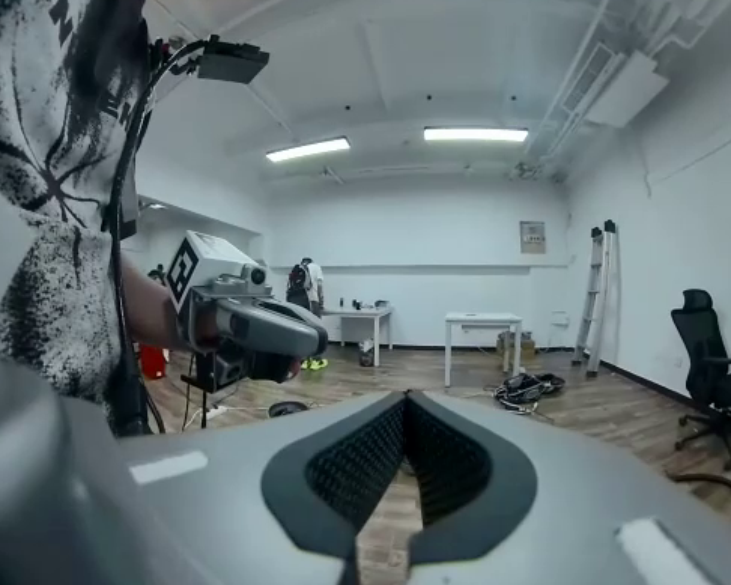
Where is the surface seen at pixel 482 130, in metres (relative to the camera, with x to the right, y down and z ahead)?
(1.180, -1.739, 1.876)

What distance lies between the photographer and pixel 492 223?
3152 mm

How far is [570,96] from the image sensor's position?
1181mm

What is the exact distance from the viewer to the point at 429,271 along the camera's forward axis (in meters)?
3.54

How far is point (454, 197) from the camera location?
331.2 centimetres

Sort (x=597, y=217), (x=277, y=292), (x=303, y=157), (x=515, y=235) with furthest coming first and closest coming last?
(x=277, y=292) > (x=303, y=157) > (x=515, y=235) > (x=597, y=217)

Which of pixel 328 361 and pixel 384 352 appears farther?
pixel 384 352

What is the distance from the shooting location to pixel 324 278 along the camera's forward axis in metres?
4.16

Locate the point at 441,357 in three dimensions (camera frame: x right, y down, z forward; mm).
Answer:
(1129, 998, 3263)

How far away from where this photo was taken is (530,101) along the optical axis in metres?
1.74

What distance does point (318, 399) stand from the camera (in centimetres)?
210.9

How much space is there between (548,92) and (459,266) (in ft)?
8.89

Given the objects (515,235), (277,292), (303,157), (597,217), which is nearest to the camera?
(597,217)

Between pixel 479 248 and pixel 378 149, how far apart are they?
2225 mm

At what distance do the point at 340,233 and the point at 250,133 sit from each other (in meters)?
2.18

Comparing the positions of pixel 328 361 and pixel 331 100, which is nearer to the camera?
pixel 331 100

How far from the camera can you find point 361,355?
3.04 metres

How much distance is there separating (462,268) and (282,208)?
3571 millimetres

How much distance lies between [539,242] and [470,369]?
7.564ft

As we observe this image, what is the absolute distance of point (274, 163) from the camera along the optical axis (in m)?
3.61

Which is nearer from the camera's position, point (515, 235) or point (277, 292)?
point (515, 235)

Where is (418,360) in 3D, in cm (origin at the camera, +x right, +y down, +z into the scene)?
(75.8, 99.9, 319.8)

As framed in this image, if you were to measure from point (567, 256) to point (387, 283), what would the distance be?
307.3cm
